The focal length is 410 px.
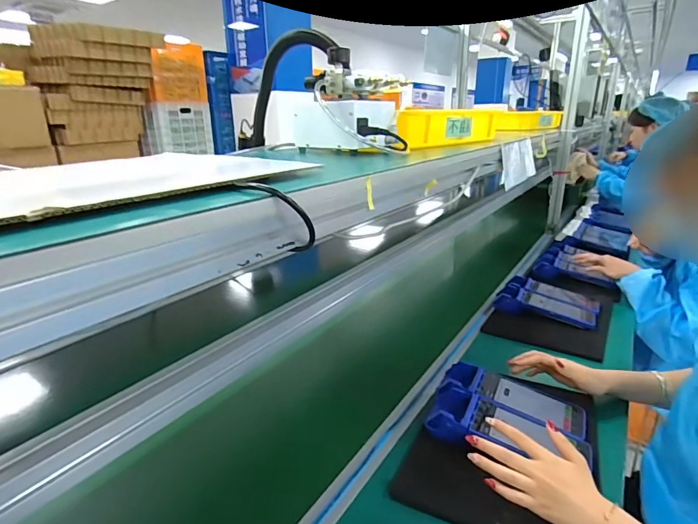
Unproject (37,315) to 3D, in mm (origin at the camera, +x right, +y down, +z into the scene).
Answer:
(-191, 33, 252)

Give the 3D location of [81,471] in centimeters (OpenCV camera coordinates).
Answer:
(-25.0, 19.6, 38.5)

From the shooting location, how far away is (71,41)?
1.762 metres

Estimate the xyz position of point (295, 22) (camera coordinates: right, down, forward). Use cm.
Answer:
(-32.5, -144.0, 248.0)

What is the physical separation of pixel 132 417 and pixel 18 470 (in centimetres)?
9.9

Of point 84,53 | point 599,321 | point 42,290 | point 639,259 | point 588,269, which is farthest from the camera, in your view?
point 84,53

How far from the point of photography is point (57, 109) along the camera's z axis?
1.957 meters

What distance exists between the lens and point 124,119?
2.287 metres

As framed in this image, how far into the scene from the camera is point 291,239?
41.7 centimetres

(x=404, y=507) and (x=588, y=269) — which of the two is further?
(x=588, y=269)

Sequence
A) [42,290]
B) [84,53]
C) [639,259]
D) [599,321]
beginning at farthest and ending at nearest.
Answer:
[84,53] → [639,259] → [599,321] → [42,290]

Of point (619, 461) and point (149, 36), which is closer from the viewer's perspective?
point (619, 461)

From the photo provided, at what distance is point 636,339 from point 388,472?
2.881ft

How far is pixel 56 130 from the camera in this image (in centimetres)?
203.5

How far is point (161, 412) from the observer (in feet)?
1.493

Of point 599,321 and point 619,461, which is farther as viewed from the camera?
point 599,321

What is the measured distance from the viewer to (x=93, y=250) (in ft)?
0.894

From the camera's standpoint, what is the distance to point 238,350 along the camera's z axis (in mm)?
540

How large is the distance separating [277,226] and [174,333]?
0.552 metres

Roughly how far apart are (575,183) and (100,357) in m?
2.266

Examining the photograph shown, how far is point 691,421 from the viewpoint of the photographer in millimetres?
612

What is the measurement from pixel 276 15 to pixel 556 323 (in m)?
2.286
